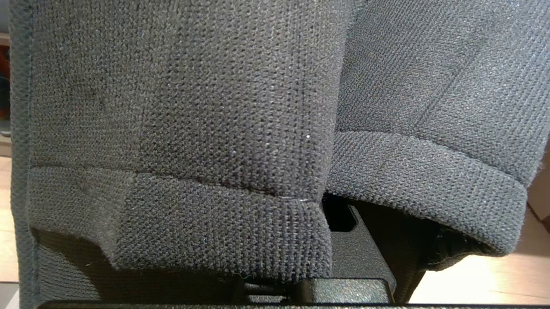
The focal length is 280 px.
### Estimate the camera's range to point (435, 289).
29.0 in

